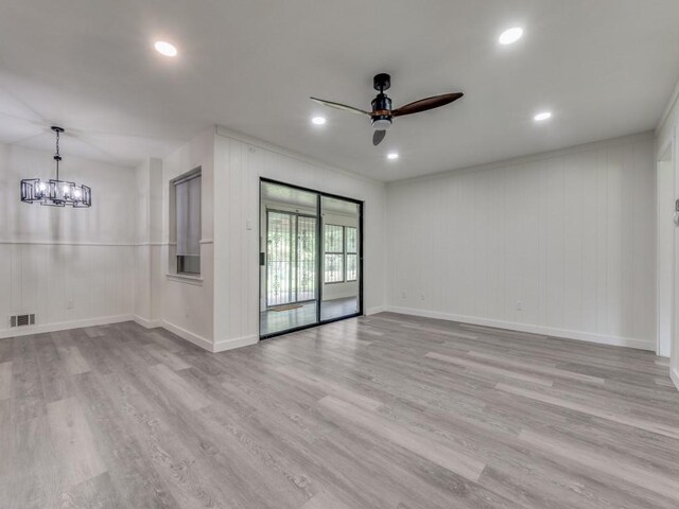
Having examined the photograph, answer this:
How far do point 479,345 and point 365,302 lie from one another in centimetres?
234

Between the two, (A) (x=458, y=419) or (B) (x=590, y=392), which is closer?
(A) (x=458, y=419)

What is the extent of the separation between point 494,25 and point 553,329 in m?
4.09

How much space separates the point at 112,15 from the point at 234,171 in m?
1.96

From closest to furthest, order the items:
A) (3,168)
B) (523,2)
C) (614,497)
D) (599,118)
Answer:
(614,497)
(523,2)
(599,118)
(3,168)

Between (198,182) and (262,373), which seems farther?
(198,182)

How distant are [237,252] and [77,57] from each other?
2.24m

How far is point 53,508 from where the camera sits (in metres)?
1.39

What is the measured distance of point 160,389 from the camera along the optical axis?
2.62 meters

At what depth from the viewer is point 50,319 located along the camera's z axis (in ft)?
14.9

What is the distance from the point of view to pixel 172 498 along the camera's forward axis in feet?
4.77

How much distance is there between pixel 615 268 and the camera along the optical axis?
3.92 m

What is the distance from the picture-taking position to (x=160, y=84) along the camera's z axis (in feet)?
8.83

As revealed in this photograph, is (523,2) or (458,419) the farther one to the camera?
(458,419)

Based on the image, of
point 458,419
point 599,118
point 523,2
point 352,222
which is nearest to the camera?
point 523,2

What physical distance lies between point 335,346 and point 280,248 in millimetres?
3304

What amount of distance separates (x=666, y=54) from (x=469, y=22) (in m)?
1.65

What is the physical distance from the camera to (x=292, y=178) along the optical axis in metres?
4.49

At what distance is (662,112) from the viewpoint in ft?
10.5

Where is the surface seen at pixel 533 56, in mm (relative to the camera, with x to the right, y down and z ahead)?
(1480, -1513, 2291)

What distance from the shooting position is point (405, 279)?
601 centimetres

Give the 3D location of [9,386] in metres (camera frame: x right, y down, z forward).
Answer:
(-2.94, 1.18, 2.67)

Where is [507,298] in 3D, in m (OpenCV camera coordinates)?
(2.68, 0.70, 4.77)
